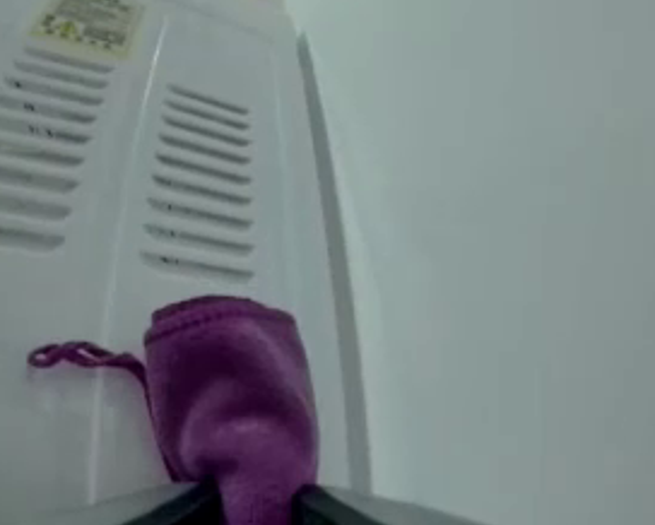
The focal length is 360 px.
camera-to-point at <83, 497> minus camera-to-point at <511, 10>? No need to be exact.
-74 millimeters
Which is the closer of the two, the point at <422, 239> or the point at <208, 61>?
the point at <422, 239>
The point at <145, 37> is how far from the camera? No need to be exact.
187 millimeters
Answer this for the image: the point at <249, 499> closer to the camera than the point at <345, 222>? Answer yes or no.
yes
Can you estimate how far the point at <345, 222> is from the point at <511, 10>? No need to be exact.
137 millimeters
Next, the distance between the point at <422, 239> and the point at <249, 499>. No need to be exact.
132 millimeters
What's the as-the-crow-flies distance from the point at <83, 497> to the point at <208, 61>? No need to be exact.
238 millimeters
